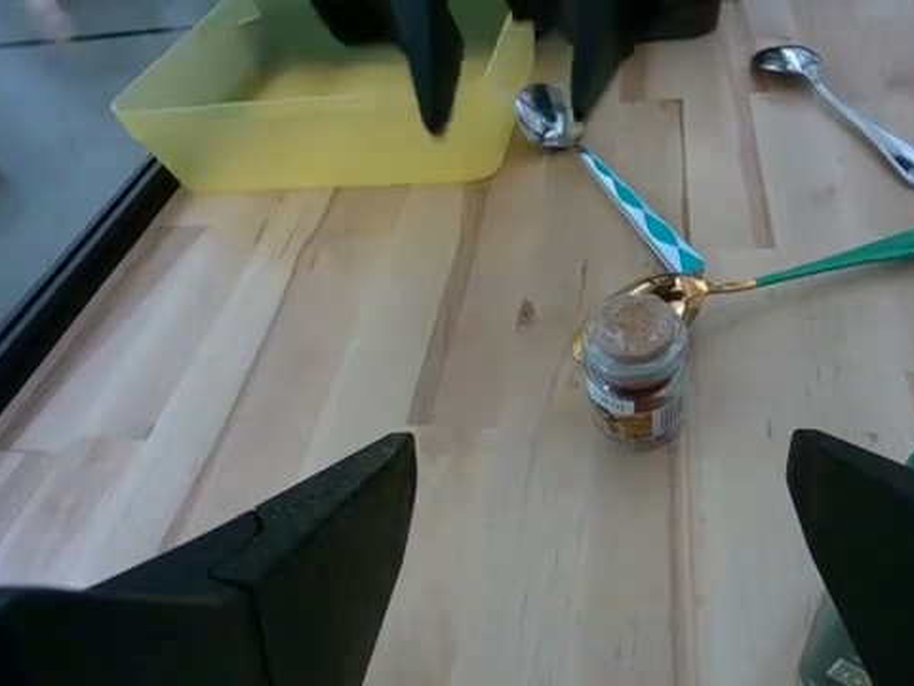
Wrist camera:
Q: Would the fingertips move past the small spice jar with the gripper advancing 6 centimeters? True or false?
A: False.
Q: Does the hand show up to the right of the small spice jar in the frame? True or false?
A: False.
